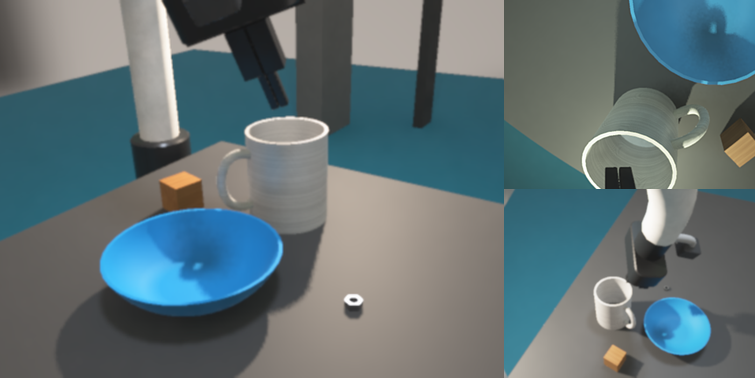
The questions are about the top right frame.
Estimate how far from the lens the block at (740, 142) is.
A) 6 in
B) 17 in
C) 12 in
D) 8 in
D
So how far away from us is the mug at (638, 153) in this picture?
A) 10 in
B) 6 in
A
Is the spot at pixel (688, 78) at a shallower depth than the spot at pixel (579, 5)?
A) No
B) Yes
B
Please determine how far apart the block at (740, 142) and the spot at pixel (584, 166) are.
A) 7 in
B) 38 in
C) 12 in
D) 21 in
A
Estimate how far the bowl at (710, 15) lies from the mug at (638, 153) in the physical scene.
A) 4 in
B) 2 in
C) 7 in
C
